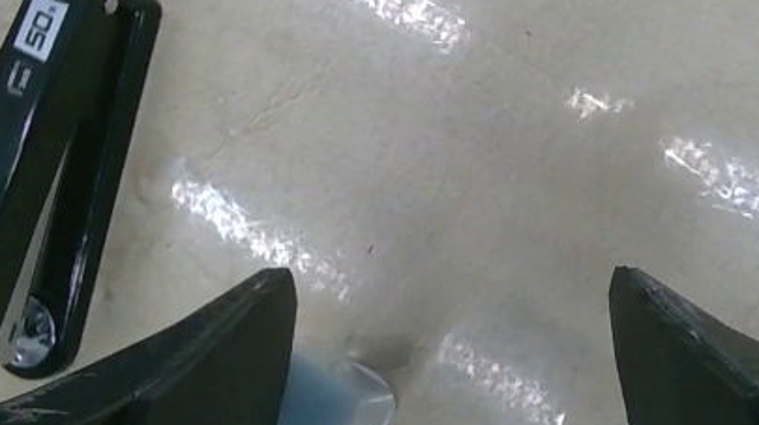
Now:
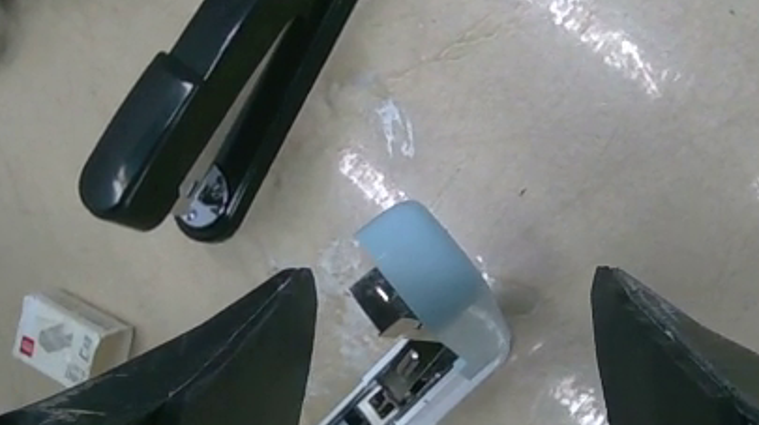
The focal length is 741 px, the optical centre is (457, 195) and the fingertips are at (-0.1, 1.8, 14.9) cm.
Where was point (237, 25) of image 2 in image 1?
[17, 152]
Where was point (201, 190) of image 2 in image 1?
[23, 325]
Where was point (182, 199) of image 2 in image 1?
[4, 346]
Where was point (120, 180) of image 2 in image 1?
out of view
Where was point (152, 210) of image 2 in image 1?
out of view
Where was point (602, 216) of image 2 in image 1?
[455, 254]
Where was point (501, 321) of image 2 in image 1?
[379, 383]
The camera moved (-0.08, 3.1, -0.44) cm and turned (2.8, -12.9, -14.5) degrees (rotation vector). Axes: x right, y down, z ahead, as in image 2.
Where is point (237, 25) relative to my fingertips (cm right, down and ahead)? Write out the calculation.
Match in image 1: (17, 152)
Lens distortion: small
With the camera's turn undone = (17, 152) rotated by (-2.8, 12.9, 14.5) degrees = (236, 112)
Parallax in y = 112 - 25 = 87 px
Pixels from centre = 112 - 195 = -83 px
Depth = (focal length * move down - pixels from centre * move ahead) / parallax = (741 * 3.1 - (-83) * (-0.44)) / 87 = (2297.1 - 36.52) / 87 = 2260.58 / 87 = 26.0 cm
Right of the camera = (x - centre x) * depth / focal length = (237 - 457) * 26.0 / 741 = -7.7 cm
Down from the camera = (y - centre y) * depth / focal length = (25 - 195) * 26.0 / 741 = -6.0 cm
Offset = (right, down, depth) - fingertips = (-7.7, -6.0, 26.0) - (-0.1, 1.8, 14.9) = (-7.6, -7.8, 11.1) cm
Would closing now pinch that exact spot? no
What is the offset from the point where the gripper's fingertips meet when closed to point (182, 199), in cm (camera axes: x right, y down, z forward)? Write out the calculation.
Match in image 1: (4, 346)
Lens distortion: small
With the camera's turn undone = (4, 346) rotated by (-2.8, 12.9, 14.5) degrees = (180, 278)
Parallax in y = 278 - 199 = 79 px
Pixels from centre = 278 - 195 = 83 px
Depth = (focal length * move down - pixels from centre * move ahead) / parallax = (741 * 3.1 - 83 * (-0.44)) / 79 = (2297.1 - (-36.52)) / 79 = 2333.62 / 79 = 29.5 cm
Right of the camera = (x - centre x) * depth / focal length = (182 - 457) * 29.5 / 741 = -10.9 cm
Down from the camera = (y - centre y) * depth / focal length = (199 - 195) * 29.5 / 741 = 0.2 cm
Offset = (right, down, depth) - fingertips = (-10.9, 0.2, 29.5) - (-0.1, 1.8, 14.9) = (-10.8, -1.6, 14.6) cm
Would closing now pinch that exact spot? no
